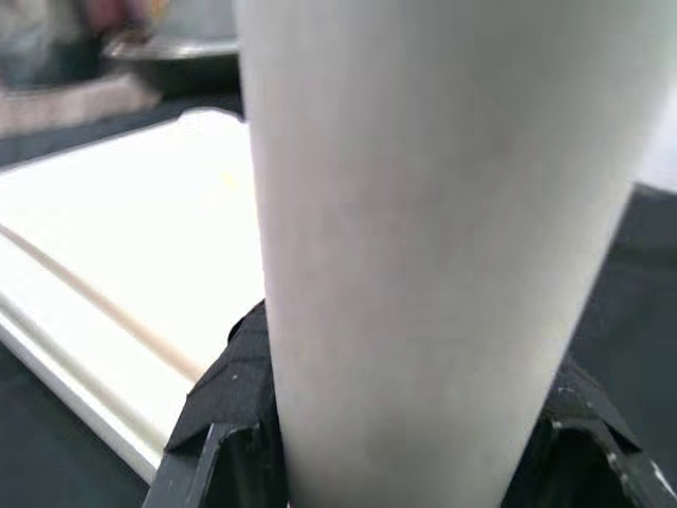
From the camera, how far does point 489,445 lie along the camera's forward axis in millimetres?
55

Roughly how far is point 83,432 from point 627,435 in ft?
0.687

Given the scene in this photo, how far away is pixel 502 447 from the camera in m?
0.057

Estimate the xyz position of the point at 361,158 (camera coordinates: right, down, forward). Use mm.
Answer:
(2, -10, 47)

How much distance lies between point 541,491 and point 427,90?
0.186 ft

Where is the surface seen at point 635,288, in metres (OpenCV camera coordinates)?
(0.203, 0.028, 0.295)

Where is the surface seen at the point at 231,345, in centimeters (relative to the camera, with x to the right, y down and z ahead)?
(-1.8, 1.6, 7.1)

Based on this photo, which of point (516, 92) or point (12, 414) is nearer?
point (516, 92)

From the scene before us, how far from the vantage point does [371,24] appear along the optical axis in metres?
0.041

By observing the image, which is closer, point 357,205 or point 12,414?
point 357,205

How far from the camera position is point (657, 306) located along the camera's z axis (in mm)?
279

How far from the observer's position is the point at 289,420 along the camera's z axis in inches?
2.35

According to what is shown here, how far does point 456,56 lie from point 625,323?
11.32 inches

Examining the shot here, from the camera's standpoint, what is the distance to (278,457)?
0.203 ft

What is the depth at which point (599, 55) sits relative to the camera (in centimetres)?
4.1

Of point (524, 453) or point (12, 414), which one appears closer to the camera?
point (524, 453)

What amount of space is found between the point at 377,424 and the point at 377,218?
0.085 ft

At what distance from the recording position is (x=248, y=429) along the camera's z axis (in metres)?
0.057

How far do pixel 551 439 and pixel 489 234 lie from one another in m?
0.031

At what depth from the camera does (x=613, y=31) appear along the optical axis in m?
0.040
